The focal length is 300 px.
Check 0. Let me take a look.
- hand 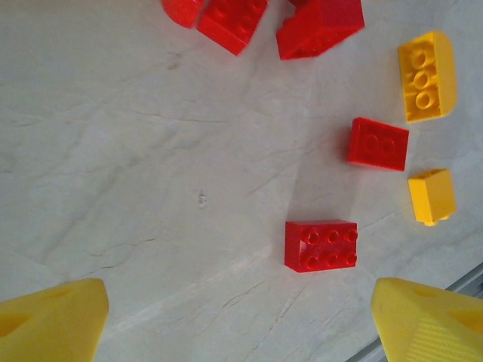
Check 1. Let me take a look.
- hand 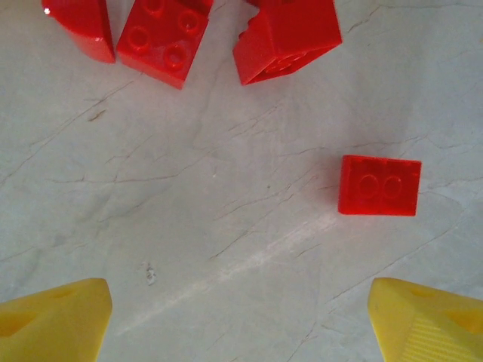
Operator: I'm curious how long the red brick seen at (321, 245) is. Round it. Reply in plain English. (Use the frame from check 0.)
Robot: Best guess, 5 centimetres.
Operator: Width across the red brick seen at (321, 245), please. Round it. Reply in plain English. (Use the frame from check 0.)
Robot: I'd say 3 centimetres.
